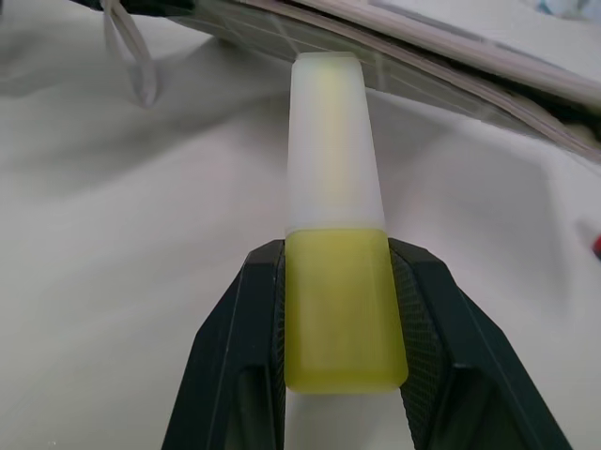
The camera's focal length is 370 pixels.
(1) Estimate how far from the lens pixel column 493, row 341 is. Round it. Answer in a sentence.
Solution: From the viewpoint of this photo, pixel column 493, row 341 is 6 centimetres away.
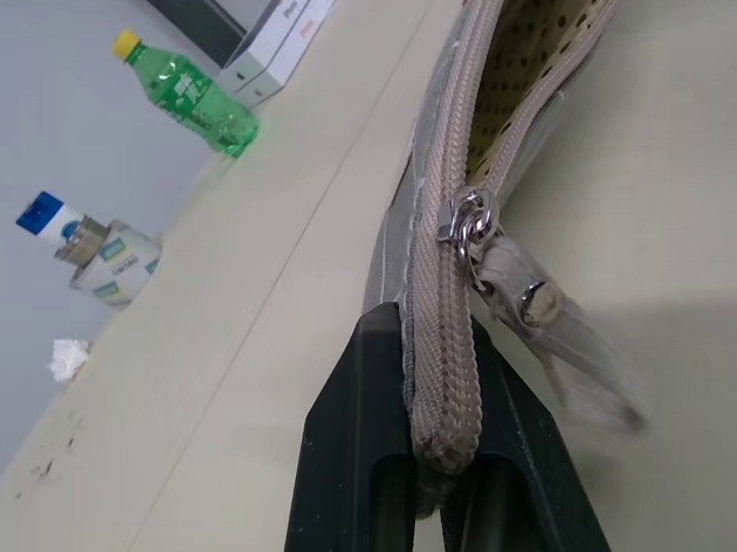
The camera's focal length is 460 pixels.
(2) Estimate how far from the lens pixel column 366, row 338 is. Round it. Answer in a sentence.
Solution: From the viewpoint of this photo, pixel column 366, row 338 is 7 centimetres away.
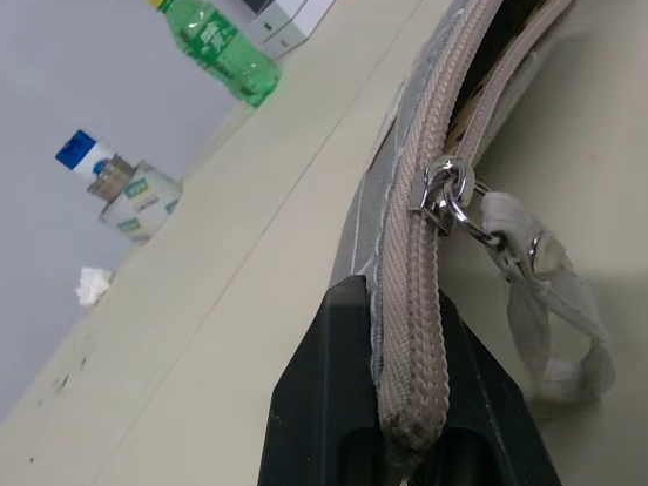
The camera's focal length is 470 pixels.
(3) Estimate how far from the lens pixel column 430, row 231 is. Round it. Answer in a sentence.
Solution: From the viewpoint of this photo, pixel column 430, row 231 is 7 centimetres away.
